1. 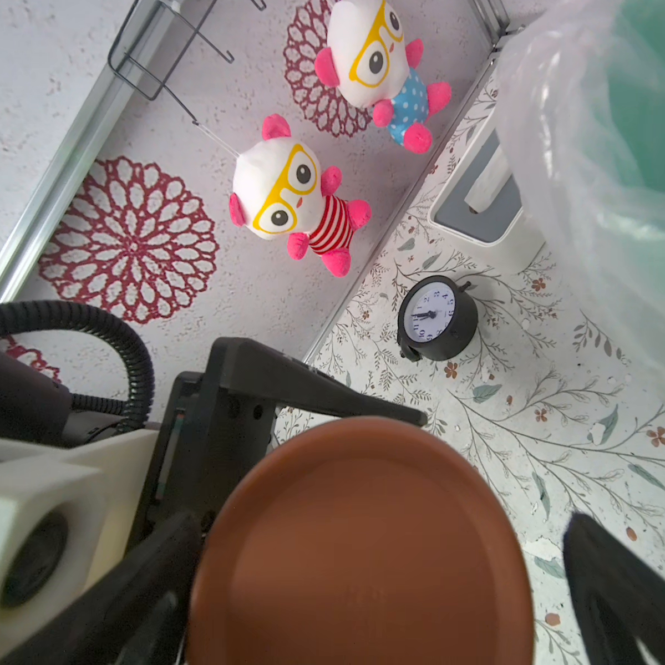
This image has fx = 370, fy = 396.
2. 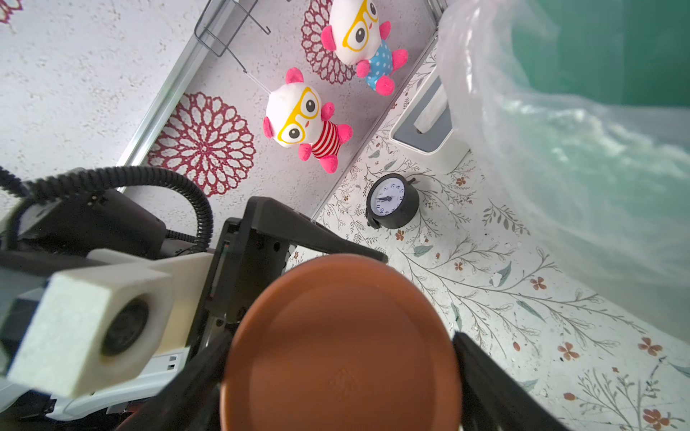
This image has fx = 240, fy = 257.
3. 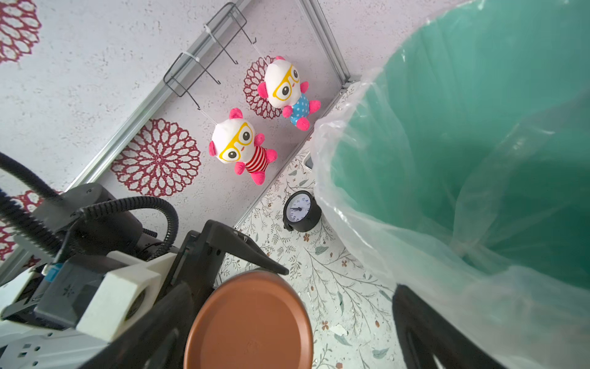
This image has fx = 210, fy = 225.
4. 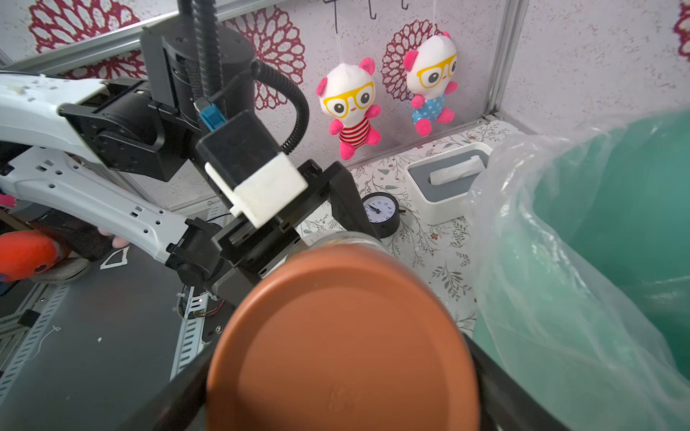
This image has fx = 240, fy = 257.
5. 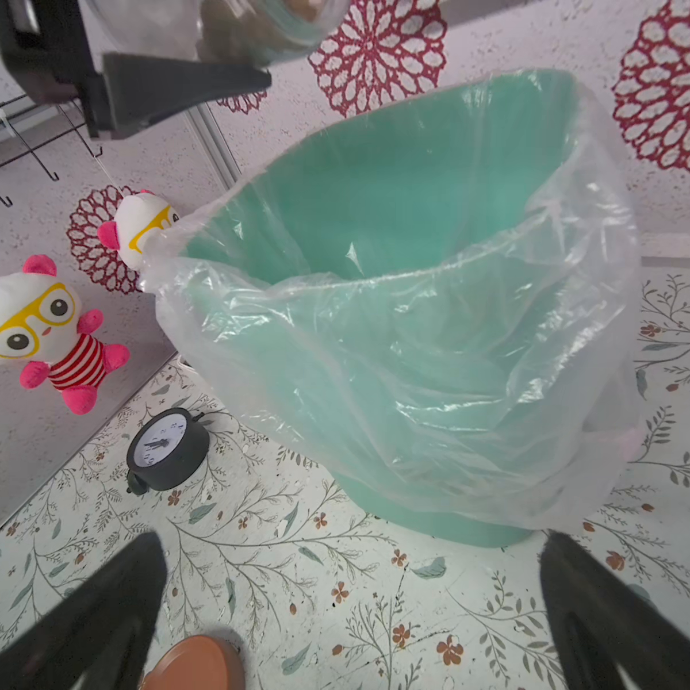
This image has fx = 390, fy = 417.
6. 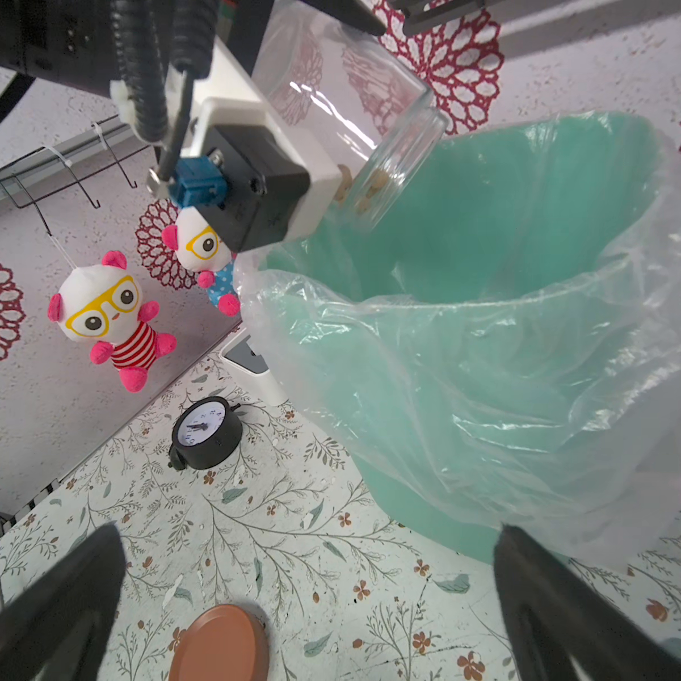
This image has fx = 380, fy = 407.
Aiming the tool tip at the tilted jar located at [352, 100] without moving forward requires 1.9 centimeters to the right and 10.0 centimeters up.
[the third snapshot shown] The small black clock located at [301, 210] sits 39.2 centimeters from the gripper's fingertips.
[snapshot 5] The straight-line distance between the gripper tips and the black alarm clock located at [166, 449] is 43.8 centimeters.
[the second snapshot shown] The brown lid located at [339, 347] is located 2.4 centimeters from the end effector's fingertips.
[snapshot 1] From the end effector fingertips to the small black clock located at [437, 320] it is 33.4 centimeters.
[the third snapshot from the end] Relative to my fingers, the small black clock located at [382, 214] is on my right.
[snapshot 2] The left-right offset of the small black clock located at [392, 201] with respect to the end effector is 8.3 centimeters to the right.
